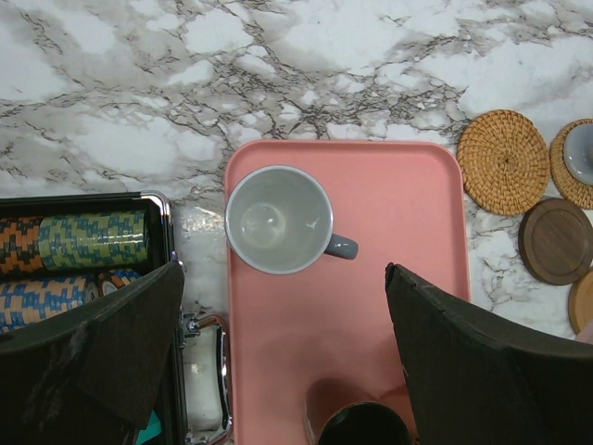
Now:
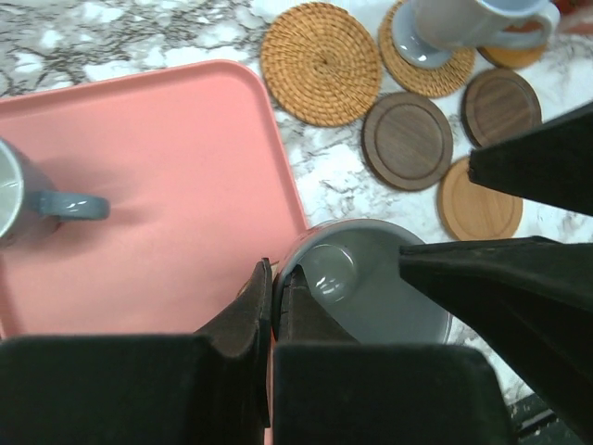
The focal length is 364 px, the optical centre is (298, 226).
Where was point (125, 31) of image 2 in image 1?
[363, 102]
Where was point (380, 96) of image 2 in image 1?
[543, 198]
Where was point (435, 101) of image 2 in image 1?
[586, 212]
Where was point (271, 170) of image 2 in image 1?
[447, 240]
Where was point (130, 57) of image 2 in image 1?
[361, 124]
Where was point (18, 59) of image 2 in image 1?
[283, 108]
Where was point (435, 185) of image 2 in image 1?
[570, 285]
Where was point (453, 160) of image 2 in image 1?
[589, 266]
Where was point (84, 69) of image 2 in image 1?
[327, 125]
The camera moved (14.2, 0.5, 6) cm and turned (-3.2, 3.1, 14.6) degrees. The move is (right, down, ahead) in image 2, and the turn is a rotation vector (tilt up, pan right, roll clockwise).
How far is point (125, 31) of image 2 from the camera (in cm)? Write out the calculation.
Same point in image 1: (363, 102)
Lens distortion: small
With the camera's turn undone = (363, 102) rotated by (3.2, -3.1, -14.6) degrees = (308, 70)
Disparity in x = 308 - 125 = 183 px
Pixels from centre = 308 - 298 = 10 px
Depth = (focal length * move right - pixels from centre * move ahead) / disparity = (364 * 14.2 - 10 * 6) / 183 = (5168.8 - 60) / 183 = 5108.8 / 183 = 27.9 cm
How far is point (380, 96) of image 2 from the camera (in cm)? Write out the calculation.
Same point in image 1: (543, 198)
Lens distortion: small
With the camera's turn undone = (543, 198) rotated by (3.2, -3.1, -14.6) degrees = (501, 122)
Disparity in x = 501 - 380 = 121 px
Pixels from centre = 501 - 298 = 203 px
Depth = (focal length * move right - pixels from centre * move ahead) / disparity = (364 * 14.2 - 203 * 6) / 121 = (5168.8 - 1218) / 121 = 3950.8 / 121 = 32.7 cm
